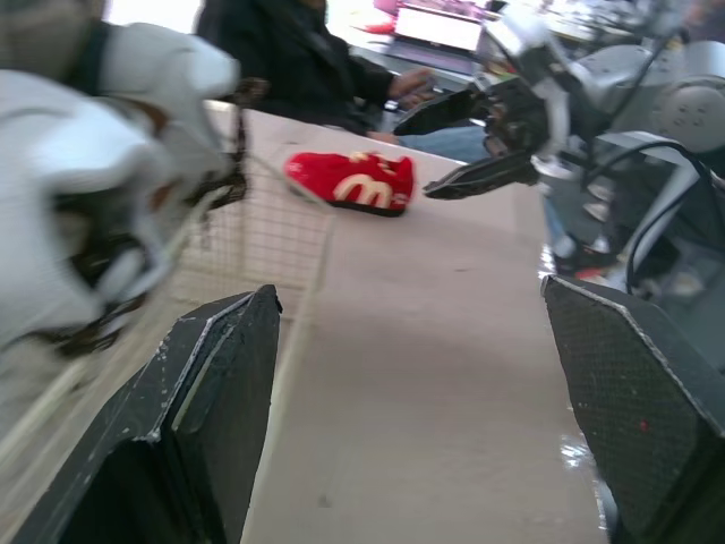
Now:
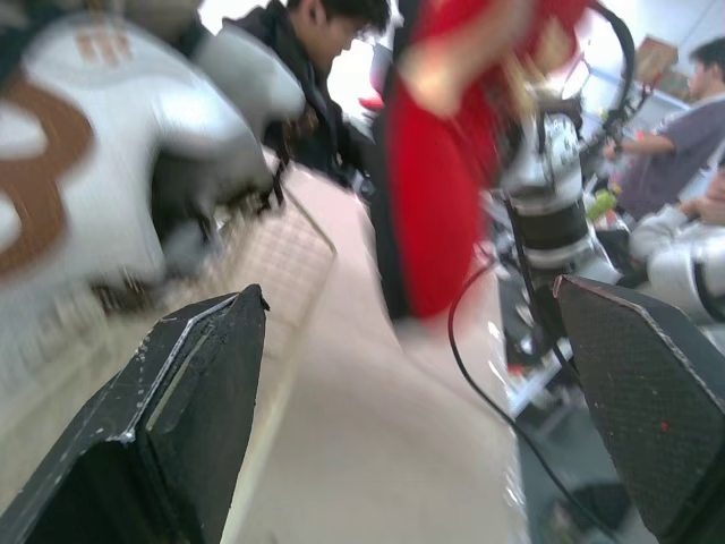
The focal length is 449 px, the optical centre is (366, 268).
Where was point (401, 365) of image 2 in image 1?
[429, 306]
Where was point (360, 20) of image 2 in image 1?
out of view
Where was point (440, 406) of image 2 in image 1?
[473, 340]
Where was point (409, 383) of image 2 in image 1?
[439, 323]
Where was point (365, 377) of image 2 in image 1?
[392, 326]
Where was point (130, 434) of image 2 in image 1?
on the gripper
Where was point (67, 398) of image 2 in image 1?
hidden
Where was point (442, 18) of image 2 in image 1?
out of view
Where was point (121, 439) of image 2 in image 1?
on the gripper
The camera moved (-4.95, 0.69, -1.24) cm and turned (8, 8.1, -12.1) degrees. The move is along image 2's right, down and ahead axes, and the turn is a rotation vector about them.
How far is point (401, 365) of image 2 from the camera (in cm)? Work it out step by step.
Match in image 1: (429, 306)
Lens distortion: small
With the camera's turn undone = (429, 306) rotated by (-8, -8.1, 12.1) degrees = (350, 375)
Parallax in x = 350 − 401 = -51 px
Pixels from centre = 350 − 366 = -16 px
Depth = (focal length × move right − pixels from centre × move ahead) ÷ parallax = (449 × (-4.95) − (-16) × (-1.24)) ÷ (-51) = (-2222.55 − 19.84) ÷ (-51) = -2242.39 ÷ (-51) = 44.0 cm
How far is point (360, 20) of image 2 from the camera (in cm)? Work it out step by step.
Match in image 1: out of view, so can't triangulate
Estimated depth ≈ 92.7 cm
